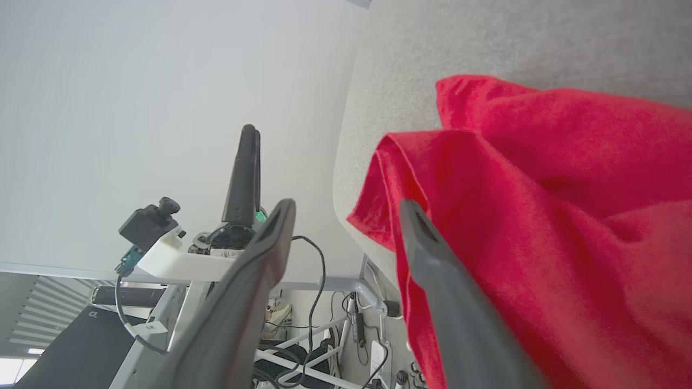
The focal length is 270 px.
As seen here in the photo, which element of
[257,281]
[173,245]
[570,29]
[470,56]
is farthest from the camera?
[173,245]

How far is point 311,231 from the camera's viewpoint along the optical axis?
830 mm

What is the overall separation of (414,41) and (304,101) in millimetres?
454

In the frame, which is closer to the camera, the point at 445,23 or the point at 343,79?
the point at 445,23

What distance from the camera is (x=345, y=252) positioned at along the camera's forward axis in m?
0.903

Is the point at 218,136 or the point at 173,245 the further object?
the point at 218,136

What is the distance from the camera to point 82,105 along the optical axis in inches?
23.68

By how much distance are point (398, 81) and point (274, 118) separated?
468mm

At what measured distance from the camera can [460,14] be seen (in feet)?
0.642

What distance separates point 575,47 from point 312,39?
61.7 cm

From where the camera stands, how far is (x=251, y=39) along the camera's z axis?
608mm

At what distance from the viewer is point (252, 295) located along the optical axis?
0.069 meters

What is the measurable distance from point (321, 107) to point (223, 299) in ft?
2.169

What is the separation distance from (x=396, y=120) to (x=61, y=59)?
78.4 cm

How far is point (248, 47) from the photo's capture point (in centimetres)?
61.2

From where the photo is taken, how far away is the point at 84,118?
0.612 meters

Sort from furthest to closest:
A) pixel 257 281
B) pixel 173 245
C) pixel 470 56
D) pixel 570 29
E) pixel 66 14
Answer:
pixel 66 14, pixel 173 245, pixel 470 56, pixel 570 29, pixel 257 281

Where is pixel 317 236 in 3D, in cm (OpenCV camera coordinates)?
(-9.0, 14.6, 84.3)

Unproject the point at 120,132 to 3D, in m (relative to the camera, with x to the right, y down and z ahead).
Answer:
(-0.559, -0.145, 0.638)

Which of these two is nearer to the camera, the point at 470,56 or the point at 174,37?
the point at 470,56

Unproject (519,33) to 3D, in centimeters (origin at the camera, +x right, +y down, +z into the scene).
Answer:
(9.8, -8.9, 14.6)

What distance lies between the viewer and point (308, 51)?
633mm

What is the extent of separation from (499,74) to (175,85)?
703 millimetres
